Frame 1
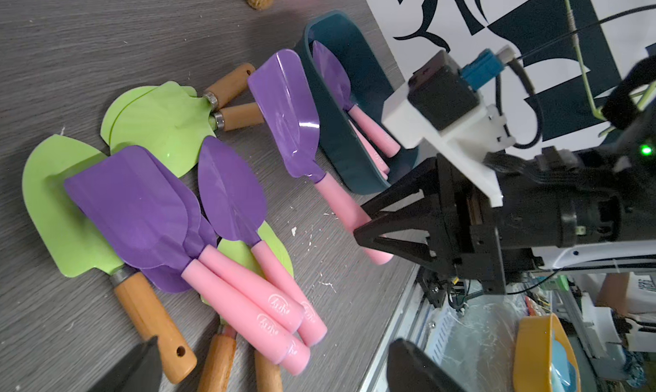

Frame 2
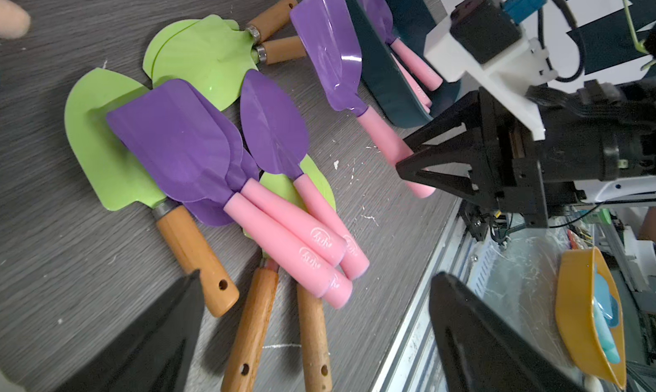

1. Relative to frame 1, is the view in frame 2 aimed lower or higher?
Lower
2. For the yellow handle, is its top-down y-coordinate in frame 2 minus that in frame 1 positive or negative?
Negative
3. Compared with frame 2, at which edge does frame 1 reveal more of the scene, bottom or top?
Top
